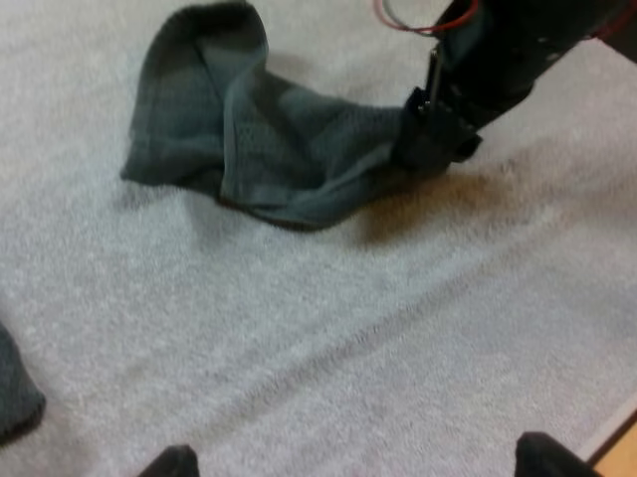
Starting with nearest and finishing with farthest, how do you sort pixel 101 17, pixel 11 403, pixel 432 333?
1. pixel 11 403
2. pixel 432 333
3. pixel 101 17

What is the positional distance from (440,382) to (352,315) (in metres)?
0.069

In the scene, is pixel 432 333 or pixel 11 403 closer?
pixel 11 403

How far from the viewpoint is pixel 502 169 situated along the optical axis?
1.619 feet

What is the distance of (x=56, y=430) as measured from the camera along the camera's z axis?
0.327m

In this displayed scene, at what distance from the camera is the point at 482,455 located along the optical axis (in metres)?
0.355

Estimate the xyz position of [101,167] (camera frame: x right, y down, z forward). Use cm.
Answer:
(-16.3, -5.8, 43.1)

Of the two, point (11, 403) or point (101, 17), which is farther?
point (101, 17)

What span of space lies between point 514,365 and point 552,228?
127 mm

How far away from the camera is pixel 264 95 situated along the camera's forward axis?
47.8cm

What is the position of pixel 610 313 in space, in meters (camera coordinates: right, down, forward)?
(0.196, 0.045, 0.429)

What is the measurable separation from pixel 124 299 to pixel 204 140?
0.461ft

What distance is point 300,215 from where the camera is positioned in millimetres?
430

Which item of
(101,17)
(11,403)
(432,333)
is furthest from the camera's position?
(101,17)

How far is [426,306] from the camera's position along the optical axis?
408 mm

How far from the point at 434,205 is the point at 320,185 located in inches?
3.46

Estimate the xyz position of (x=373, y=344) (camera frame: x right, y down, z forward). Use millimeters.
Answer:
(27, 61, 386)

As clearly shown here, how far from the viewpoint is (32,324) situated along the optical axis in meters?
0.358

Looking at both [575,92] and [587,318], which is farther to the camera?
[575,92]

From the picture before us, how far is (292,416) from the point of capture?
1.152 feet

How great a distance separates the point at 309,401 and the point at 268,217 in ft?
0.448

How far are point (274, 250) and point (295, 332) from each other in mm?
63

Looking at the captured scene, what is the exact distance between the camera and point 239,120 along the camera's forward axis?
460mm
